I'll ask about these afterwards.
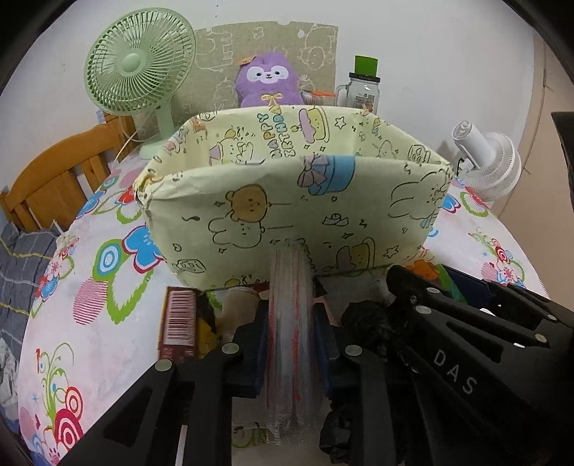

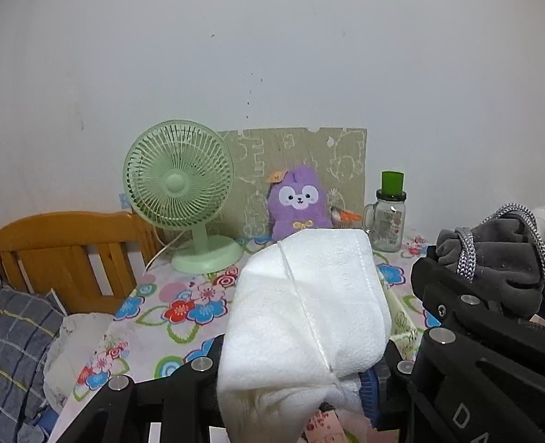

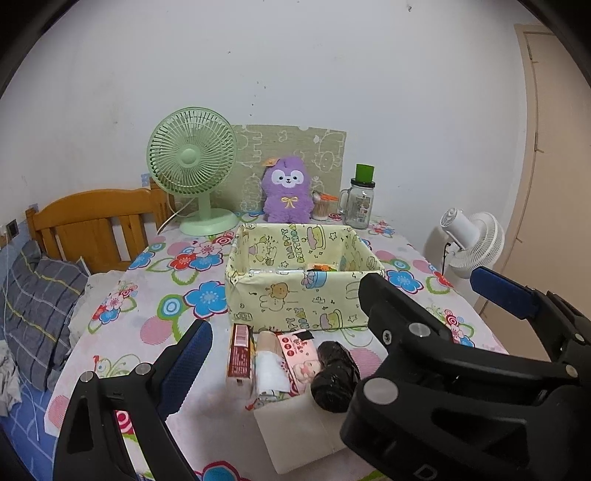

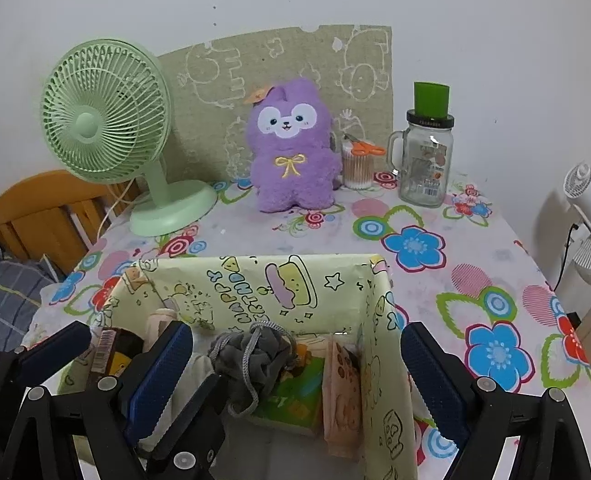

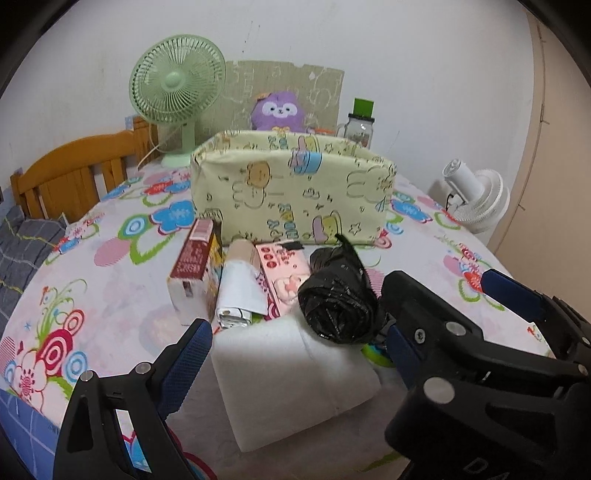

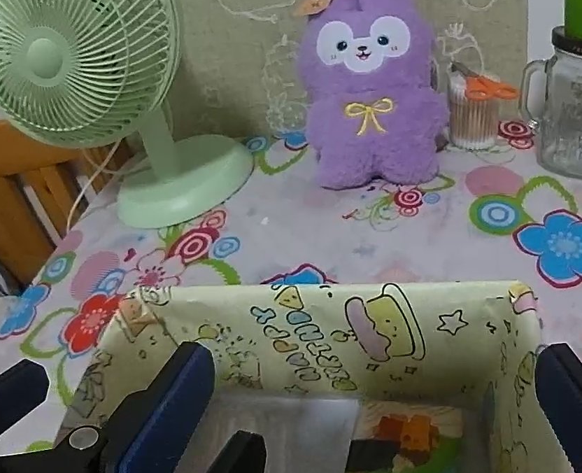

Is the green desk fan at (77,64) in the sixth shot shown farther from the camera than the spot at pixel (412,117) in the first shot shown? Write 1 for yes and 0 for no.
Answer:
0
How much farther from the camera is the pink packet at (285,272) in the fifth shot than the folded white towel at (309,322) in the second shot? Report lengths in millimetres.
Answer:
112mm
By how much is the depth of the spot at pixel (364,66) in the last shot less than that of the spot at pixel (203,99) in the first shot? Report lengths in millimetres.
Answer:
70mm
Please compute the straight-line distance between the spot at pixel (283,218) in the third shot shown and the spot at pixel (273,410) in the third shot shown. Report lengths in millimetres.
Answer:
485mm
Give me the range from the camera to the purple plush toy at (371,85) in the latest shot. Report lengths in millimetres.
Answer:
369mm
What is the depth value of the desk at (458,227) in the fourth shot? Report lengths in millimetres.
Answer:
353mm
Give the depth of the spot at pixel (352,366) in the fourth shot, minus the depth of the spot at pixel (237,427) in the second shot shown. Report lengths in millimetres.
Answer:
133mm
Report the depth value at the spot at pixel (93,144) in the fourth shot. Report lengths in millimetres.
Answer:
281mm
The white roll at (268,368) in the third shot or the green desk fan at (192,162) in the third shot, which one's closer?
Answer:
The white roll
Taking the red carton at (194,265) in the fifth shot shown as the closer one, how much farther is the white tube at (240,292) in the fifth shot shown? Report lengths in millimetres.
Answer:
27mm
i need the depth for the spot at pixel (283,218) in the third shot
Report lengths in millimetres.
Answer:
607mm
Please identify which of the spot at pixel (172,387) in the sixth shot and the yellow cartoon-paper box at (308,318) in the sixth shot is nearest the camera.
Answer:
The spot at pixel (172,387) in the sixth shot
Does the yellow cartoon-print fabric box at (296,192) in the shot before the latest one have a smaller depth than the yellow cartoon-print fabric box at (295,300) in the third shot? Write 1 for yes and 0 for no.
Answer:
1
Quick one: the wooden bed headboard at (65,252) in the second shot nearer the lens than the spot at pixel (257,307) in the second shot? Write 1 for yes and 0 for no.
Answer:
0
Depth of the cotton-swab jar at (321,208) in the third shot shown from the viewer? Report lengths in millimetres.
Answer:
673mm
